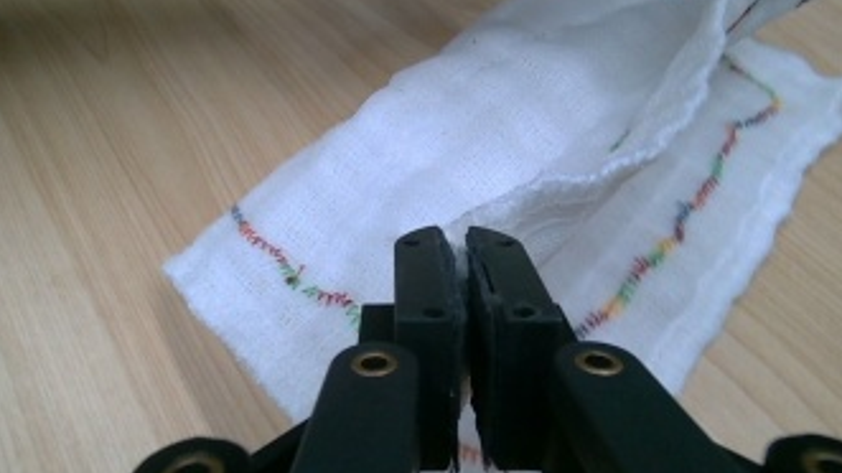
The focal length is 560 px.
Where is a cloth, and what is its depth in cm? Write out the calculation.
Position in the image: (606, 130)
Edges: (453, 40), (698, 352)
Apparent size = √((698 − 453)² + (352 − 40)²) = 397 px
True size ≈ 15.8 cm
Depth = focal length × true size / apparent size = 560 × 15.8 / 397 = 22.3 cm
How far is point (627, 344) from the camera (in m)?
0.178
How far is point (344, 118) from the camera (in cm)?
21.9
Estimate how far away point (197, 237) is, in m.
0.185
